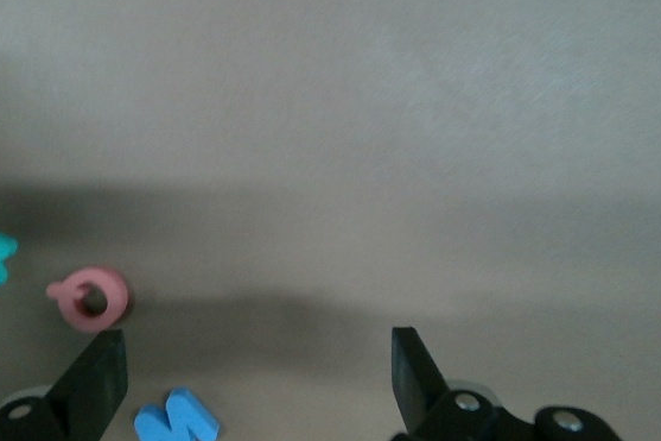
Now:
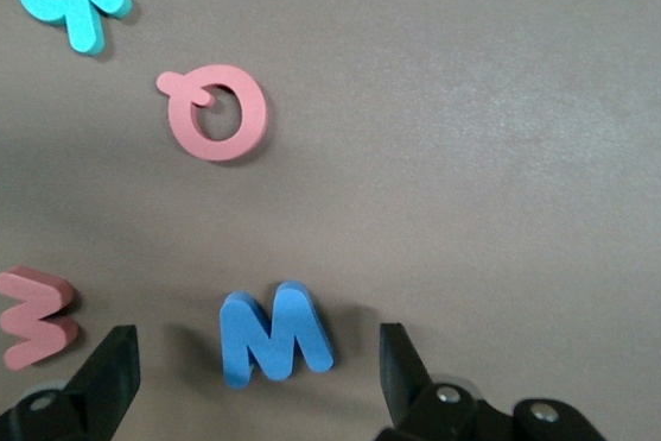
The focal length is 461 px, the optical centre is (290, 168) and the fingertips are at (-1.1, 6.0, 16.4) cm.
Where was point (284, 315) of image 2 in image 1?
[176, 413]
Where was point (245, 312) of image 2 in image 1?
[150, 419]
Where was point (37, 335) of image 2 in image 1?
out of view
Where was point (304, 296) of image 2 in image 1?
[185, 398]
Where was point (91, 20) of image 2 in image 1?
out of view
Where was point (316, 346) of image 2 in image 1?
[202, 428]
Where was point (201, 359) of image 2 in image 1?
out of view
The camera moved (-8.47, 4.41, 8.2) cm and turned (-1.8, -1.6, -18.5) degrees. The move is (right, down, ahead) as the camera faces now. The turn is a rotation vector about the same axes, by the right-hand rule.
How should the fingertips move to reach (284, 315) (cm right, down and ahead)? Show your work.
In image 1: (176, 413)
Lens distortion: small
Corrected for the turn = (176, 413) rotated by (1.8, 1.6, 18.5) degrees = (123, 348)
Shift in x = 123 - 284 = -161 px
Pixels from centre = 123 - 290 = -167 px
Depth = (focal length * move right - pixels from centre * move ahead) / shift = (461 * (-8.47) - (-167) * 8.2) / (-161) = (-3904.67 - (-1369.4)) / (-161) = -2535.27 / (-161) = 15.7 cm
Right of the camera = (x - centre x) * depth / focal length = (284 - 290) * 15.7 / 461 = -0.2 cm
Down from the camera = (y - centre y) * depth / focal length = (315 - 168) * 15.7 / 461 = 5.0 cm
Offset = (right, down, depth) - fingertips = (-0.2, 5.0, 15.7) - (-1.1, 6.0, 16.4) = (0.9, -1.0, -0.7) cm
Would closing now pinch that exact spot? maybe
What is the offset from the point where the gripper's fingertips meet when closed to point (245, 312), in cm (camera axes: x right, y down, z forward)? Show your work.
In image 1: (150, 419)
Lens distortion: small
Corrected for the turn = (150, 419) rotated by (1.8, 1.6, 18.5) degrees = (98, 345)
Shift in x = 98 - 245 = -147 px
Pixels from centre = 98 - 290 = -192 px
Depth = (focal length * move right - pixels from centre * move ahead) / shift = (461 * (-8.47) - (-192) * 8.2) / (-147) = (-3904.67 - (-1574.4)) / (-147) = -2330.27 / (-147) = 15.9 cm
Right of the camera = (x - centre x) * depth / focal length = (245 - 290) * 15.9 / 461 = -1.6 cm
Down from the camera = (y - centre y) * depth / focal length = (312 - 168) * 15.9 / 461 = 5.0 cm
Offset = (right, down, depth) - fingertips = (-1.6, 5.0, 15.9) - (-1.1, 6.0, 16.4) = (-0.5, -1.0, -0.5) cm
Would closing now pinch that exact spot? maybe
